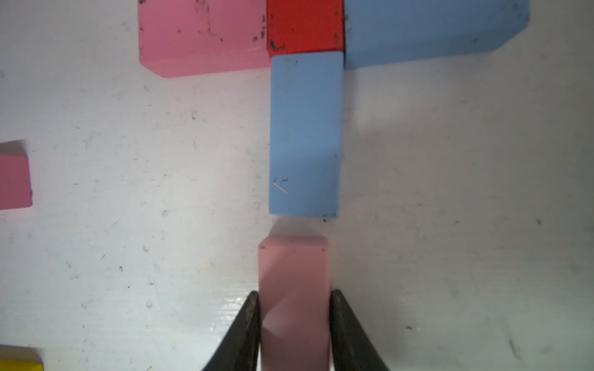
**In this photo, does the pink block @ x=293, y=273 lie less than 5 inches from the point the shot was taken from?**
Yep

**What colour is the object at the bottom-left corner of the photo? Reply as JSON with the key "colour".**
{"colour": "yellow"}

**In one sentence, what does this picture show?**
A dark two-fingered gripper is around a block on a pale surface, with several other coloured blocks nearby.

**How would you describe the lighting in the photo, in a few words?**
Dim and uneven, with soft shadows

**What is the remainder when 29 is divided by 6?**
The remainder is 5.

